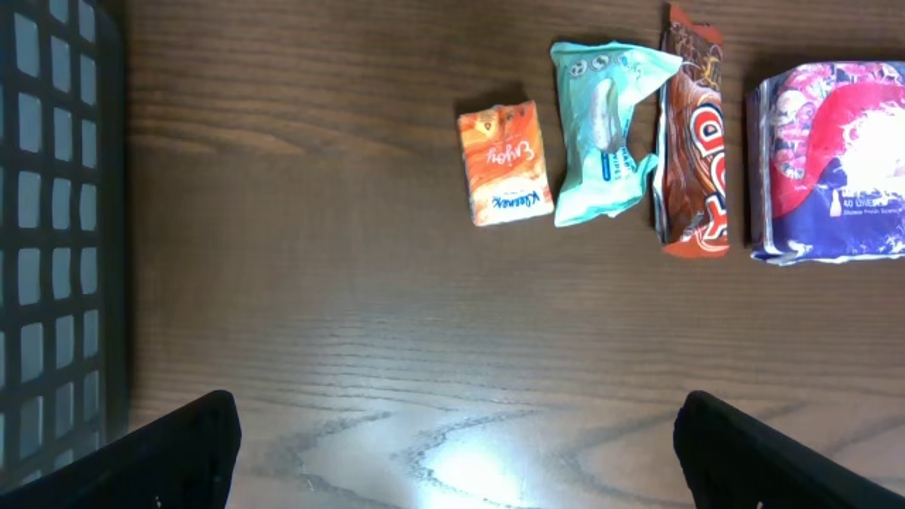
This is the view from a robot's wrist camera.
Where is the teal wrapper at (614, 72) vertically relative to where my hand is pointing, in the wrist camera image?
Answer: For the arm to point straight at the teal wrapper at (614, 72), its up/down shift in the gripper's own frame is 4.9 centimetres up.
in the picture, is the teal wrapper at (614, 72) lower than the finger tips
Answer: No.
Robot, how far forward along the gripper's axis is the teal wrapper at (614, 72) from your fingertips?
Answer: The approach-axis offset between the TCP and the teal wrapper at (614, 72) is 23.5 centimetres.
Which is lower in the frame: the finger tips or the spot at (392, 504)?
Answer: In the frame, the spot at (392, 504) appears lower than the finger tips.
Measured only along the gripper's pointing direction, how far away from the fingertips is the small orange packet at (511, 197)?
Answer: Only counting the approach direction, the small orange packet at (511, 197) is forward of the fingertip plane by 20.7 centimetres.
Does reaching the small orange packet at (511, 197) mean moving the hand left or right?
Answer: In this image, the small orange packet at (511, 197) sits on the gripper's right.
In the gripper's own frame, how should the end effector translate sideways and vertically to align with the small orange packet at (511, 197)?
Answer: Aligning the claw with the small orange packet at (511, 197) in the gripper frame takes 3.5 centimetres right and 2.3 centimetres down.
